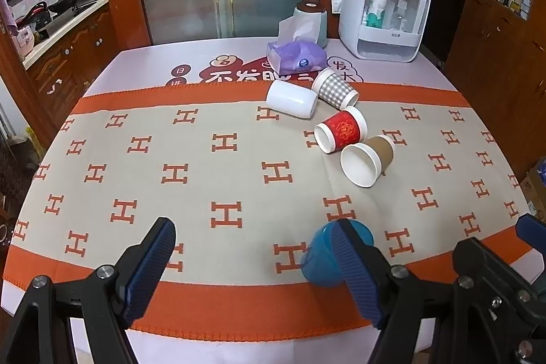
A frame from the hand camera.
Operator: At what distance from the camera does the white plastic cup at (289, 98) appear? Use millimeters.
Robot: I'd estimate 516 mm.
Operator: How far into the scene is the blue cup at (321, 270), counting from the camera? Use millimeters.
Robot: Somewhere near 276 mm.
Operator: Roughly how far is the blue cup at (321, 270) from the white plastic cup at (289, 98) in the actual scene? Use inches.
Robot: Around 13.8 in, point to point.
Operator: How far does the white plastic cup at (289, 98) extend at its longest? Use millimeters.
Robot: 104 mm or so.
